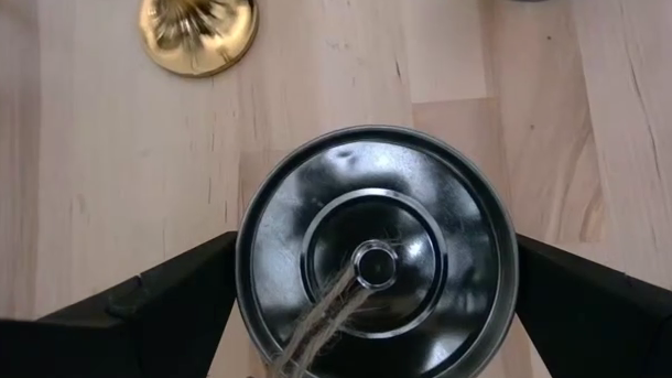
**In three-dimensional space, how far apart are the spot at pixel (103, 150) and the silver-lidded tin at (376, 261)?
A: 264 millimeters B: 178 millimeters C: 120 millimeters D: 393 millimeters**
B

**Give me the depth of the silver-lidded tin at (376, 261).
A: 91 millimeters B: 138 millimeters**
A

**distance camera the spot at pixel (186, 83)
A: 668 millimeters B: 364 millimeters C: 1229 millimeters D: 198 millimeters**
D

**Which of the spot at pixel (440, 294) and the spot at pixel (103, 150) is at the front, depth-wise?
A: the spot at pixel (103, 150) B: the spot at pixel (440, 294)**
B

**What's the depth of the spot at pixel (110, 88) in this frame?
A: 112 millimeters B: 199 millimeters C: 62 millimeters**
B

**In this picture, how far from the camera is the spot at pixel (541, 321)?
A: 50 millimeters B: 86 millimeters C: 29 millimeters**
B

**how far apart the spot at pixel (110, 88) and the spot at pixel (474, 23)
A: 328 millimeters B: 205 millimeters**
B

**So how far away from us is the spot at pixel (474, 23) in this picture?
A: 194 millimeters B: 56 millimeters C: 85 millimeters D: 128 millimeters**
A

